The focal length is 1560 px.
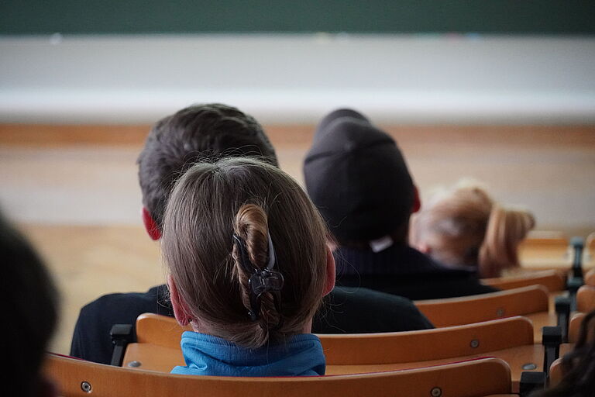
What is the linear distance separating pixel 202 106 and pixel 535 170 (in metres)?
7.12

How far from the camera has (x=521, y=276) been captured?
4879 millimetres

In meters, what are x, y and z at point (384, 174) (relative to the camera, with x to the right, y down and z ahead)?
(0.23, -0.07, 4.20)

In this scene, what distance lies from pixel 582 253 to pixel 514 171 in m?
4.99

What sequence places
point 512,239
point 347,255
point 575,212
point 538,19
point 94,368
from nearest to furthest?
point 94,368
point 347,255
point 512,239
point 575,212
point 538,19

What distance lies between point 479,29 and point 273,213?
9.82 m

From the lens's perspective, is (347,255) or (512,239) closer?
(347,255)

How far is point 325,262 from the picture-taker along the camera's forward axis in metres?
2.38

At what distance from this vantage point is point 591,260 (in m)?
5.69

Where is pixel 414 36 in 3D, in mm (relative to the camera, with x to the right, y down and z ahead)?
(906, -1247, 12055)

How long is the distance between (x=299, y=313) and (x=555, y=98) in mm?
10143

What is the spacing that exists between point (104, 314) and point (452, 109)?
30.1ft

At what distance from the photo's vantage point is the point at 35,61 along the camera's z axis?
1238 centimetres

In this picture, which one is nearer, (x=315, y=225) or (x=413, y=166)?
(x=315, y=225)

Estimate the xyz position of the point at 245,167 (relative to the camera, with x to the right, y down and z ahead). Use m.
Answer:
(-0.08, -0.05, 2.43)

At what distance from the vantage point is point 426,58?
12.2 m

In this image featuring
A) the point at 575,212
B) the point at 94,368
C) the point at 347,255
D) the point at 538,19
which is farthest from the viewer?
the point at 538,19

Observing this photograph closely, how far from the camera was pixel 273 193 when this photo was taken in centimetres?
235

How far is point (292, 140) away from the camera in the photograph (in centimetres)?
1170

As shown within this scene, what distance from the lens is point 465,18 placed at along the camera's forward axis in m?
11.8

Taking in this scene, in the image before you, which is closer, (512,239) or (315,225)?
(315,225)

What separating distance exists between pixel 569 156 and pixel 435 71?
1.60 metres

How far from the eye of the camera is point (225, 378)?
2.21m
